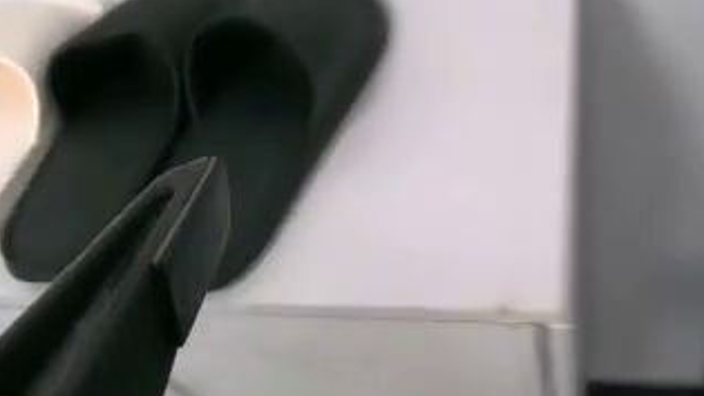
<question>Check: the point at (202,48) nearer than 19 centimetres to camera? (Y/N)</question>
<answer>N.</answer>
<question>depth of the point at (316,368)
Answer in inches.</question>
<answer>16.2 inches.</answer>
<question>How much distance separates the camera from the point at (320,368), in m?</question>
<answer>0.410 metres.</answer>
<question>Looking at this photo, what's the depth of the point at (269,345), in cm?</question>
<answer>40.2 centimetres.</answer>
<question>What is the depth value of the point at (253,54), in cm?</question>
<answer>45.2 centimetres.</answer>
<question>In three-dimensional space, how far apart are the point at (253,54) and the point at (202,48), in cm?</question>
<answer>2.9 centimetres.</answer>
